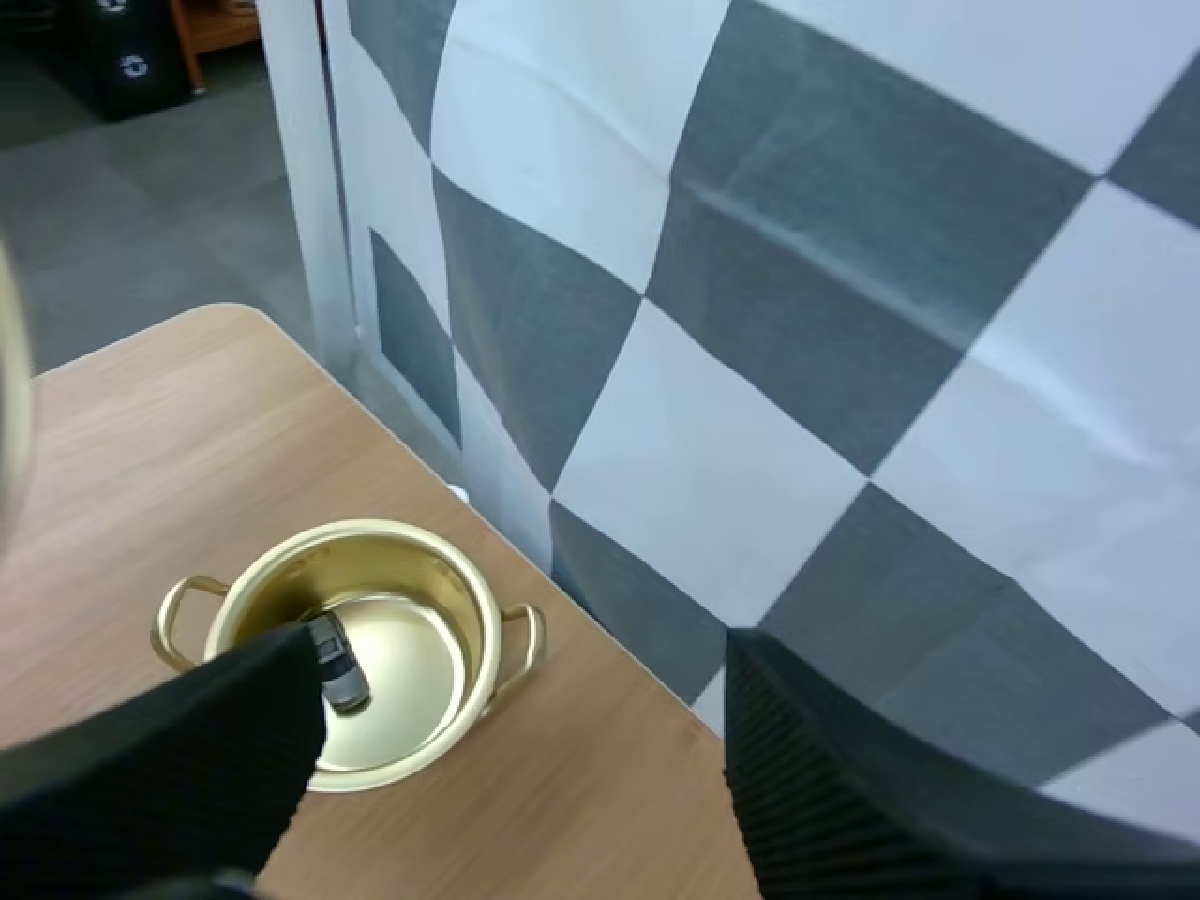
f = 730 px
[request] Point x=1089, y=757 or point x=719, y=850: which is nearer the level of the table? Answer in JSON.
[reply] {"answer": "point x=719, y=850"}
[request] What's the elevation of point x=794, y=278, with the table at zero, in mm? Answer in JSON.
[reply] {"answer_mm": 293}
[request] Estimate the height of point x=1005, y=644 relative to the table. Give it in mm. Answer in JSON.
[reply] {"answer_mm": 201}
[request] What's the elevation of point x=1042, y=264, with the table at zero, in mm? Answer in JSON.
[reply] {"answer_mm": 351}
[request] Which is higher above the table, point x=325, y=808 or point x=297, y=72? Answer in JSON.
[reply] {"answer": "point x=297, y=72"}
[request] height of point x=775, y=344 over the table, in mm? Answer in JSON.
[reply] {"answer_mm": 258}
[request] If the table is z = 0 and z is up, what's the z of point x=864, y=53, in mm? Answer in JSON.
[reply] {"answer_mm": 384}
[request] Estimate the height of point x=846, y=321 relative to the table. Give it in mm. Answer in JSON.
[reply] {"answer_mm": 289}
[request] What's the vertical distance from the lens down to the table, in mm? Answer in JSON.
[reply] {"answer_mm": 491}
